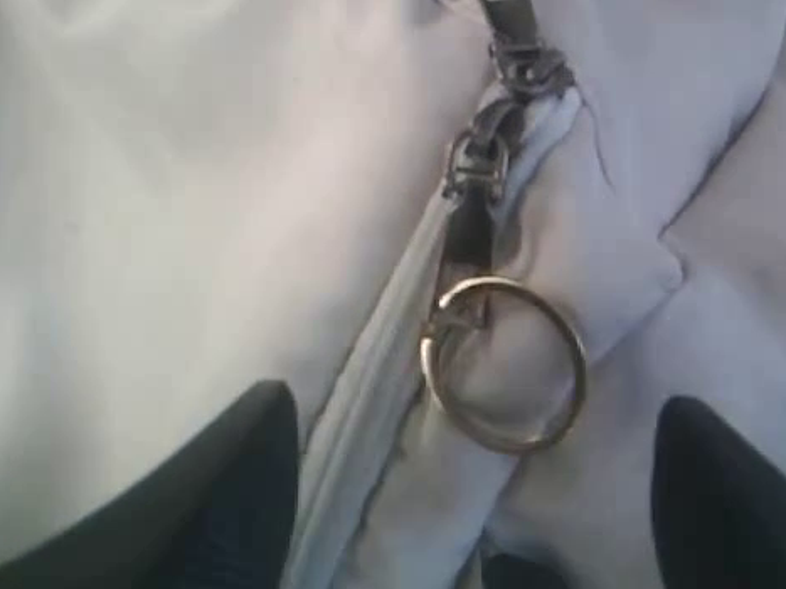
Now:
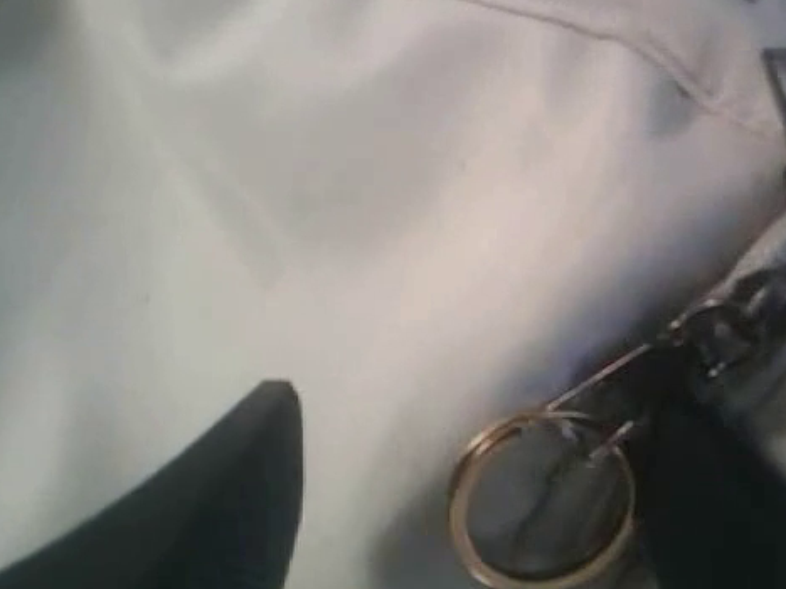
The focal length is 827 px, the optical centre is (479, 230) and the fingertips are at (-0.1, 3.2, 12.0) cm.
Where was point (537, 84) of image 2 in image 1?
[341, 5]
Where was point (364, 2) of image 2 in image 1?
out of view
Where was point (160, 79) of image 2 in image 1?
[60, 35]
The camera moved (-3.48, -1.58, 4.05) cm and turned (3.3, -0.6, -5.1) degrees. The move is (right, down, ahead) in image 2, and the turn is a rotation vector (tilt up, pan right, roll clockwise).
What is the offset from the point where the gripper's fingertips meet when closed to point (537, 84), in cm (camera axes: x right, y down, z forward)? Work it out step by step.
In image 1: (341, 5)
Lens distortion: small
Corrected for the turn = (341, 5) rotated by (-3.3, 0.6, 5.1) degrees = (370, 45)
Parallax in x = 370 - 537 = -167 px
Pixels from centre = 370 - 479 = -109 px
Depth = (focal length * move right - pixels from centre * move ahead) / parallax = (827 * (-3.48) - (-109) * 4.05) / (-167) = (-2877.96 - (-441.45)) / (-167) = -2436.51 / (-167) = 14.6 cm
Right of the camera = (x - centre x) * depth / focal length = (537 - 479) * 14.6 / 827 = 1.0 cm
Down from the camera = (y - centre y) * depth / focal length = (84 - 230) * 14.6 / 827 = -2.6 cm
From the fingertips = (right, down, depth) - fingertips = (1.0, -2.6, 14.6) - (-0.1, 3.2, 12.0) = (1.1, -5.8, 2.6) cm
If I closed now, would that point be between the fingertips? no
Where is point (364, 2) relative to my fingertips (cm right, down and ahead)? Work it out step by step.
In image 1: out of view, so can't triangulate
Estimated depth ≈ 18.4 cm
Right of the camera = (x - centre x) * depth / focal length = (364 - 479) * 18.4 / 827 = -2.6 cm
Down from the camera = (y - centre y) * depth / focal length = (2 - 230) * 18.4 / 827 = -5.1 cm
From the fingertips = (right, down, depth) - fingertips = (-2.6, -5.1, 18.4) - (-0.1, 3.2, 12.0) = (-2.5, -8.3, 6.4) cm
If I closed now, would that point be between the fingertips? no
